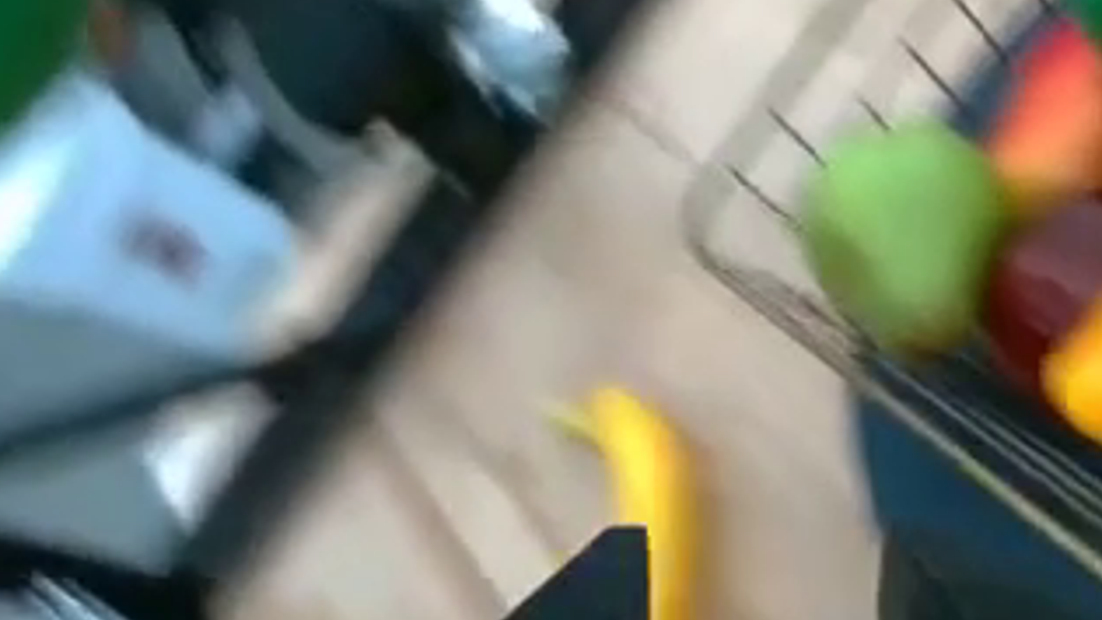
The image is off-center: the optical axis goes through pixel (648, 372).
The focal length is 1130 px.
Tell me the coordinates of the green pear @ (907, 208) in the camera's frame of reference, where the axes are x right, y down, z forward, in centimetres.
(8.6, -5.6, 38.0)
